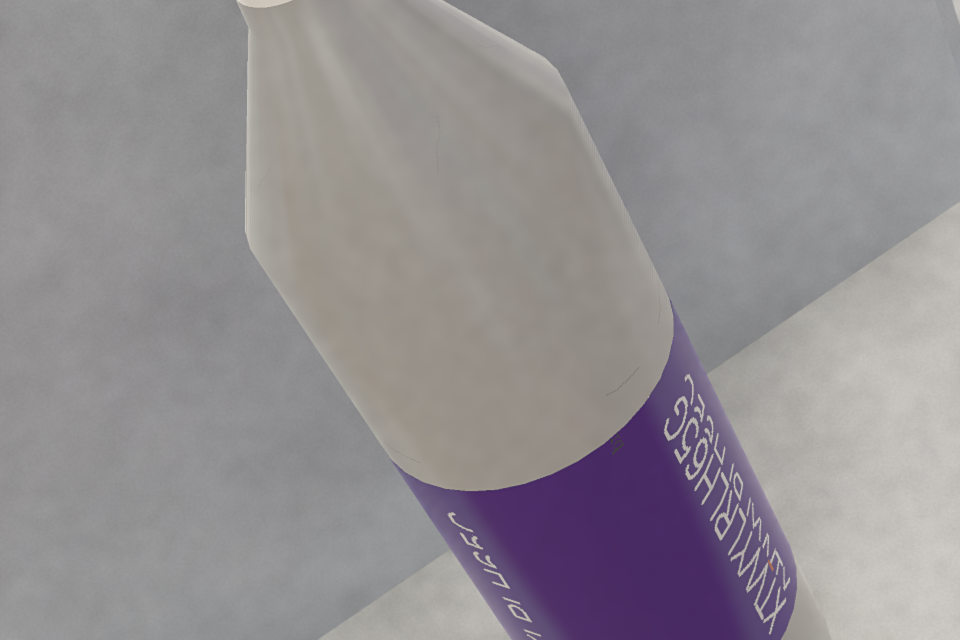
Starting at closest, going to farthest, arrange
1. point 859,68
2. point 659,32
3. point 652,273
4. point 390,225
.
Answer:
point 390,225 < point 652,273 < point 659,32 < point 859,68

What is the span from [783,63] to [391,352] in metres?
0.246

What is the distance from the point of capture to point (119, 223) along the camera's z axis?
0.607 meters

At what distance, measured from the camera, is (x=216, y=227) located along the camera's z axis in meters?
0.622

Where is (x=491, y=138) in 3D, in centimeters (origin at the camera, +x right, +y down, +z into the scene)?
(0.3, -4.2, 47.0)

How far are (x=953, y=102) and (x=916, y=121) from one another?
16 millimetres

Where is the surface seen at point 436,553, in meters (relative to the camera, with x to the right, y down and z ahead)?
(-0.016, 0.084, 0.731)

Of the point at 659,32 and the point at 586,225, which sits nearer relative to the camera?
the point at 586,225

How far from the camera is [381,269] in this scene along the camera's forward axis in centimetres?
47.1

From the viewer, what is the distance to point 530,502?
0.526m

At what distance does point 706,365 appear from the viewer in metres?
0.739

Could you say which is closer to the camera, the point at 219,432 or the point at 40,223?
the point at 40,223

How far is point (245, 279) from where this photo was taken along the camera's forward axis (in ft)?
2.086

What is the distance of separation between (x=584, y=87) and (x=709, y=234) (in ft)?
0.278

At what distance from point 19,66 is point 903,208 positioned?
1.092 ft

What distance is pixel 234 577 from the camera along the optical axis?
69.7cm

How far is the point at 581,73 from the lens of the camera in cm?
64.9

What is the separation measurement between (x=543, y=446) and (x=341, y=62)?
0.115 m

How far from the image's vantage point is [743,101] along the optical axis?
68.3 centimetres

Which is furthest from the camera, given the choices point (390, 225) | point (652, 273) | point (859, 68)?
point (859, 68)

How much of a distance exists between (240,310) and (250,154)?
159 millimetres

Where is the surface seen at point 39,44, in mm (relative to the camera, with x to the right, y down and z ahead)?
(-123, -77, 567)

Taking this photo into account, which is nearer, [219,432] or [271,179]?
[271,179]
